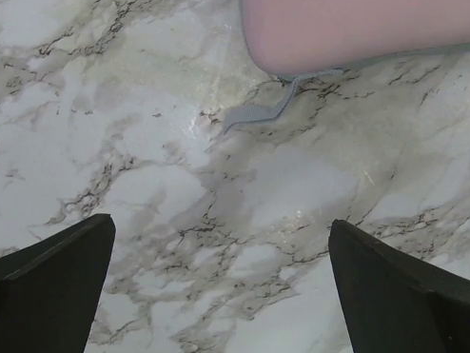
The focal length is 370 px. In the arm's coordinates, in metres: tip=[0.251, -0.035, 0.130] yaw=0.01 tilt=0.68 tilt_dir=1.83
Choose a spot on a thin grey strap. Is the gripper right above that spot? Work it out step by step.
Thin grey strap: at (246, 113)
Spot straight below the gripper: (258, 173)
Error right in the image ≈ -0.009 m
Error up in the image ≈ 0.041 m
Image right, in the arm's axes = (cos(yaw), sin(yaw)) = (cos(0.01), sin(0.01)) = (1.000, 0.010)
Image up, in the arm's axes = (-sin(yaw), cos(yaw)) = (-0.010, 1.000)
Move = error right · image right + error up · image up = -0.009 · (1.000, 0.010) + 0.041 · (-0.010, 1.000) = (-0.009, 0.041) m
New position = tip + move = (0.251, -0.035) + (-0.009, 0.041) = (0.242, 0.006) m
Distance to move = √((-0.009)² + 0.041²) = 0.042 m
Lined up (within 0.02 m)? 0.042 ≥ 0.02, so no
